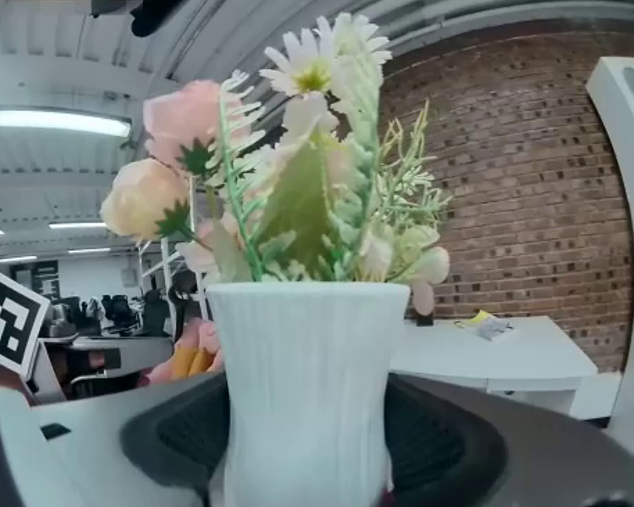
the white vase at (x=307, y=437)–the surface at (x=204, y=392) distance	38 mm
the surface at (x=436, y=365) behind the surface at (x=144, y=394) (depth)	545 mm
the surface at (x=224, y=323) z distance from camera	59 mm
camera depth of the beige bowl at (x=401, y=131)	not in view
